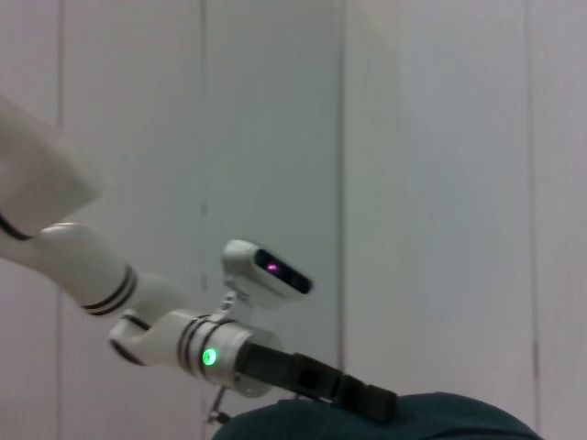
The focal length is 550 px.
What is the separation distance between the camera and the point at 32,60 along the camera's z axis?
1.19 metres

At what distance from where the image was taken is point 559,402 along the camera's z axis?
646 millimetres

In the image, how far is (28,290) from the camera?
124.5cm

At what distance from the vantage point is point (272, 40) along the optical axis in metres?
1.28

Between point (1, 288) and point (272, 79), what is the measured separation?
2.510 feet

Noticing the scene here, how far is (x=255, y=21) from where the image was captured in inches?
50.09

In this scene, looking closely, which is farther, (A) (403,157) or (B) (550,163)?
(A) (403,157)

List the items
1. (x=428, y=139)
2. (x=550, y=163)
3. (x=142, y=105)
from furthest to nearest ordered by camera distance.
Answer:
1. (x=142, y=105)
2. (x=428, y=139)
3. (x=550, y=163)

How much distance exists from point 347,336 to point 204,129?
1.909ft

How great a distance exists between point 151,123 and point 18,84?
0.28 m

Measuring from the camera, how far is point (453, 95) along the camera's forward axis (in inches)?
33.21

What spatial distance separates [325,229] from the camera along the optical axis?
131.4 cm

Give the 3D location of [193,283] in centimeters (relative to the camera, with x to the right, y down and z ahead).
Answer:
(-24.6, 14.3, 128.4)

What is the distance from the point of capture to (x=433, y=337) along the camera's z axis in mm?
914

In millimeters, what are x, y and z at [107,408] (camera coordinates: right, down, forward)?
(-437, 426, 1276)

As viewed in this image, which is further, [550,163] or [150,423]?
[150,423]

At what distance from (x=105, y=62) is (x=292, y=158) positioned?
1.501 ft

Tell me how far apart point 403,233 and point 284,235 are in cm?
36.7

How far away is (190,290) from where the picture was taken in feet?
4.21

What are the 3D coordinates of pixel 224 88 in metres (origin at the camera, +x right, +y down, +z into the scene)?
(-0.172, -0.304, 1.268)

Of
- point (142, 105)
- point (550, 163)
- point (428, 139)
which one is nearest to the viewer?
point (550, 163)

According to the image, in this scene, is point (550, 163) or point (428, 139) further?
point (428, 139)

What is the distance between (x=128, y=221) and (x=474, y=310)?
79.0 centimetres
